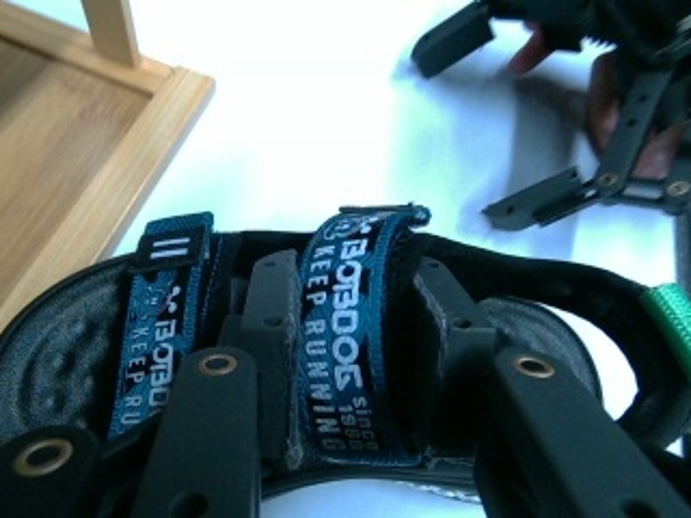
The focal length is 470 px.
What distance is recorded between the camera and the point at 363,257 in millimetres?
91

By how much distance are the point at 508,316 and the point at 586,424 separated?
6.7 cm

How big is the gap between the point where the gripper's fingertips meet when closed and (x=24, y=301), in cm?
12.0

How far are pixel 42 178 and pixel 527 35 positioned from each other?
279 mm

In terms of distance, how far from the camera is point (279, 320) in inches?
3.07

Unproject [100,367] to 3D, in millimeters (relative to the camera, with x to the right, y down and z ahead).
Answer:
(-57, 25, 103)

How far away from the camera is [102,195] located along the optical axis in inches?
6.96

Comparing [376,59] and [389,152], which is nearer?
[389,152]

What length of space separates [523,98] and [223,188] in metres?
0.176

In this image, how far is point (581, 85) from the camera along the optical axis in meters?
0.284

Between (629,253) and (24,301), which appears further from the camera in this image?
(629,253)

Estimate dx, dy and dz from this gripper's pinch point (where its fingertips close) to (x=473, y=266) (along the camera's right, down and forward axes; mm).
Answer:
(33, -4, 12)

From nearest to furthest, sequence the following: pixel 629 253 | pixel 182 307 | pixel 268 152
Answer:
pixel 182 307, pixel 268 152, pixel 629 253

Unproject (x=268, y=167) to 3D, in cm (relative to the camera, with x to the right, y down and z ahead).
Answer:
(-3.5, -4.2, 20.9)

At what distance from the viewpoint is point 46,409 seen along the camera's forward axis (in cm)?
9.4

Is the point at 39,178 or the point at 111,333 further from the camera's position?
the point at 39,178

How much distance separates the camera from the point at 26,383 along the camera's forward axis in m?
0.096

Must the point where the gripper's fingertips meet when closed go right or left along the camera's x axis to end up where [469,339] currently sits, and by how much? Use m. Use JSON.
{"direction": "right", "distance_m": 0.019}

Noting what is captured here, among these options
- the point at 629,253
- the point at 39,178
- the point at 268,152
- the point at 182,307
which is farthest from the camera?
the point at 629,253

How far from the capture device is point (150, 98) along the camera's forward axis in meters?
0.206

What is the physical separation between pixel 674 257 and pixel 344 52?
0.196 meters

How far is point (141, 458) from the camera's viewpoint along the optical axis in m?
0.061

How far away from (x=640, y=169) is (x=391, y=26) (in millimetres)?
152

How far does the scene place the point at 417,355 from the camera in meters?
0.086

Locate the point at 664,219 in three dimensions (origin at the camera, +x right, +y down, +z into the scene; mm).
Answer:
(162, -20, 253)

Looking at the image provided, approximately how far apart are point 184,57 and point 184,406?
21.2cm

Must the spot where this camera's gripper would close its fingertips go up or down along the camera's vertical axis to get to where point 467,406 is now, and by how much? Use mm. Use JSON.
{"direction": "down", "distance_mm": 18}
